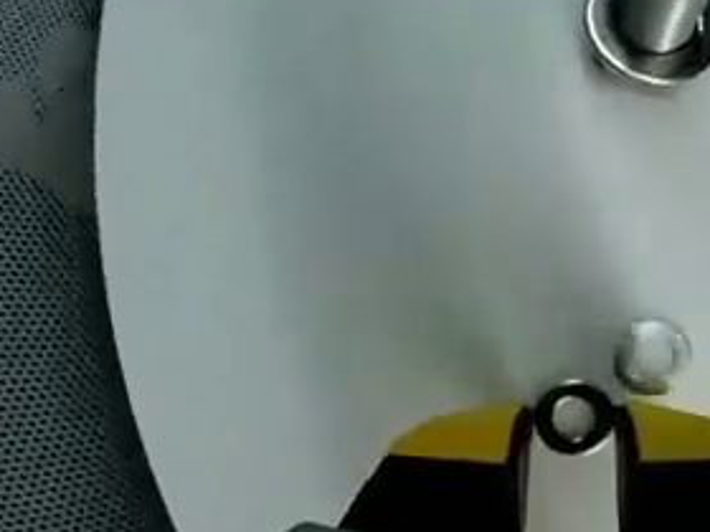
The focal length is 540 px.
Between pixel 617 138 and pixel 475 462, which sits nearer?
pixel 475 462

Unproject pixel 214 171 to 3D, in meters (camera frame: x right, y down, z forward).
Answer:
(-0.046, -0.027, 0.165)

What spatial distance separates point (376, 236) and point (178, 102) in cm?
8.8

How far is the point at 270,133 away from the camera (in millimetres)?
159

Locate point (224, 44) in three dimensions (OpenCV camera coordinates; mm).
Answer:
(-49, -71, 170)

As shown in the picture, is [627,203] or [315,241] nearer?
[627,203]

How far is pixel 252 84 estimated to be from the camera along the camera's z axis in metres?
0.163

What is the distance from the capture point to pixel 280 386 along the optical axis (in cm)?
15.1

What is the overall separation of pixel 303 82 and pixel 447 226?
2.50 inches

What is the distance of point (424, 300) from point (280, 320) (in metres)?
0.042

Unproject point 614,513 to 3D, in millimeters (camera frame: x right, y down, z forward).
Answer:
(60, 66, 117)

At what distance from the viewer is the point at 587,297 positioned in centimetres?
12.3

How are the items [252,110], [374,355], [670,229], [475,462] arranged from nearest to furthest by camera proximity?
[475,462] → [670,229] → [374,355] → [252,110]

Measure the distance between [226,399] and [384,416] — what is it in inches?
1.94

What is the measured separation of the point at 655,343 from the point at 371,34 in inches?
4.63

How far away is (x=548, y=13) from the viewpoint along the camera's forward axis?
0.132 m

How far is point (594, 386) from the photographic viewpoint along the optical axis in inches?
4.70

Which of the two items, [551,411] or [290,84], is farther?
[290,84]

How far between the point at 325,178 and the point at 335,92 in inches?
1.01

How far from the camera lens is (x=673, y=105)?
0.118 metres

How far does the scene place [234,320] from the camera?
157mm

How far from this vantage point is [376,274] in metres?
0.143

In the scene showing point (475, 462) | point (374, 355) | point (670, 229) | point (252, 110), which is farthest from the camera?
point (252, 110)
